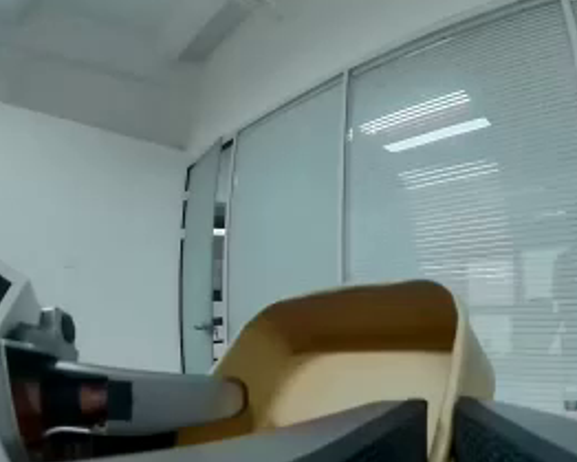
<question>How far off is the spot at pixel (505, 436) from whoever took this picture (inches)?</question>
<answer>2.5 inches or so.</answer>
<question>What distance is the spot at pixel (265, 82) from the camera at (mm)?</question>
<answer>It's about 2381 millimeters away.</answer>
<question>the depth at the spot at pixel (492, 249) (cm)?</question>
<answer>About 94.8 centimeters.</answer>
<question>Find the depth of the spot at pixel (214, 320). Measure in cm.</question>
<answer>Approximately 241.7 centimeters.</answer>
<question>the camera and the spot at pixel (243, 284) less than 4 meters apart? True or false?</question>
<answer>true</answer>
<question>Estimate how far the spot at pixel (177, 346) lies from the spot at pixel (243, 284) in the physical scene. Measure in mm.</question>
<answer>That's roughly 1323 millimeters.</answer>
